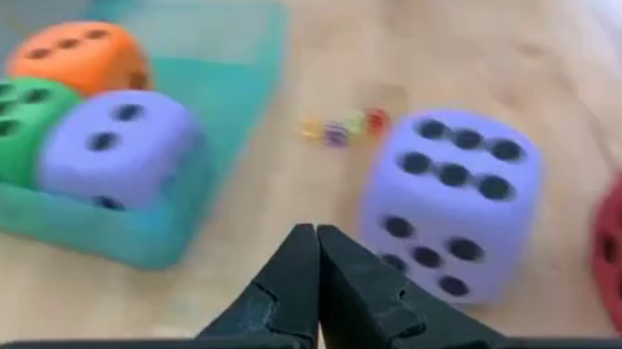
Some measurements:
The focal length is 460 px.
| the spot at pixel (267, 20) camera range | 46.0 cm |
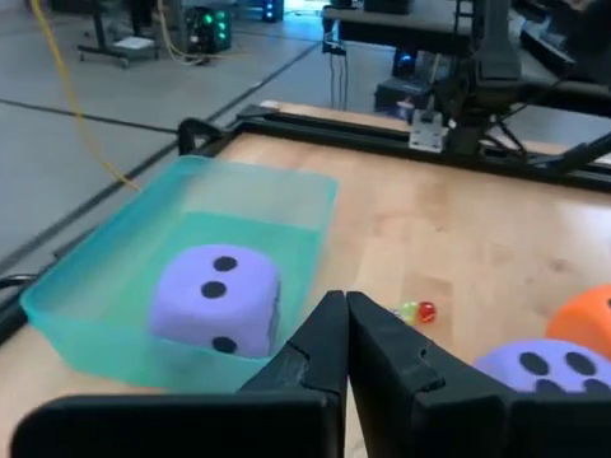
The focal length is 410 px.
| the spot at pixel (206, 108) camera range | 326.6 cm |
